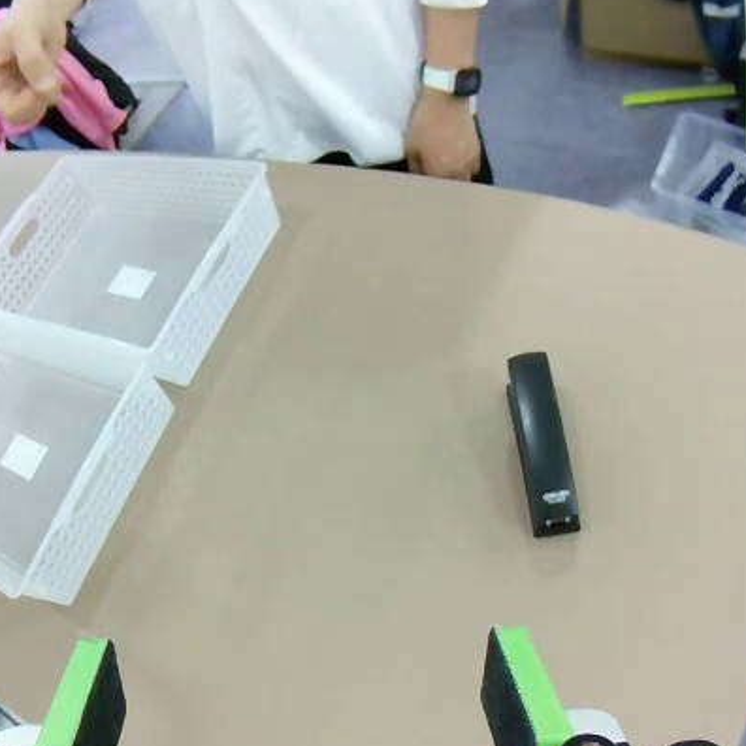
Next: overall length of the black stapler at [541, 447]. Reply in plain English.
=> Around 12.2 centimeters, longest side.
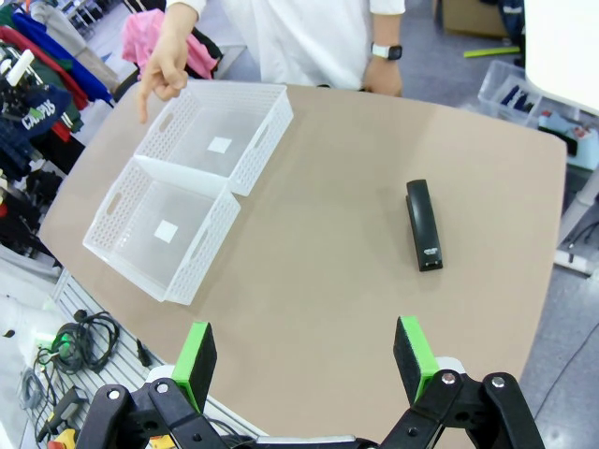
Next: overall length of the stapler at [423, 225]. Reply in plain English.
=> Around 12.2 centimeters, longest side.
